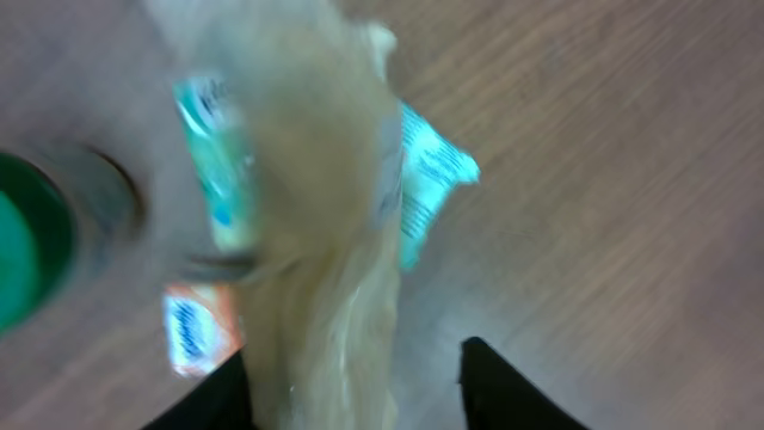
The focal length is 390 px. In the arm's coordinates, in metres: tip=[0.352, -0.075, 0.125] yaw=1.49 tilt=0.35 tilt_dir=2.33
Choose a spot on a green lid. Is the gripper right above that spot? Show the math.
Green lid: at (36, 219)
Spot straight below the gripper: (324, 236)
Gap right in the picture: about -0.099 m
Gap up in the picture: about 0.027 m
Picture right, in the arm's axes = (cos(yaw), sin(yaw)) = (cos(1.49), sin(1.49)) = (0.081, 0.997)
Picture up, in the arm's axes = (-sin(yaw), cos(yaw)) = (-0.997, 0.081)
Move = gap right * picture right + gap up * picture up = -0.099 * (0.081, 0.997) + 0.027 * (-0.997, 0.081) = (-0.035, -0.097) m
New position = tip + move = (0.352, -0.075) + (-0.035, -0.097) = (0.317, -0.172) m
Distance to move = sqrt((-0.035)^2 + (-0.097)^2) = 0.103 m
Lined up (within 0.02 m)? 0.103 >= 0.02, so no
